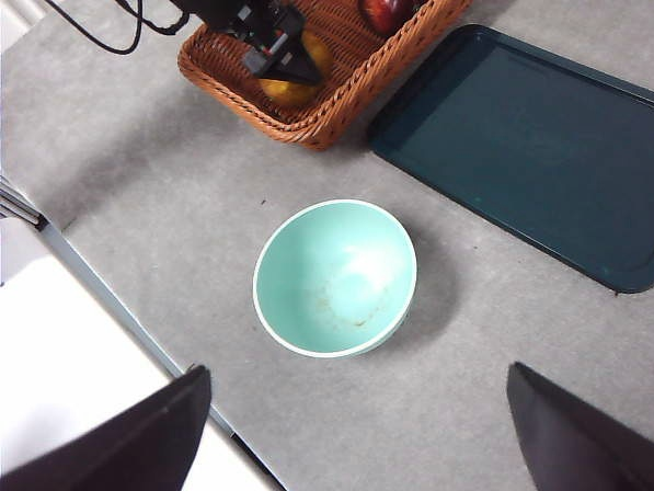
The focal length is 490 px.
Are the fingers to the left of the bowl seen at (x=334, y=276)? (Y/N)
N
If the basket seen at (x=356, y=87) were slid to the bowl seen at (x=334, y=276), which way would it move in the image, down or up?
Down
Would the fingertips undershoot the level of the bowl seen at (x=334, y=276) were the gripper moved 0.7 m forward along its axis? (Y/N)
N
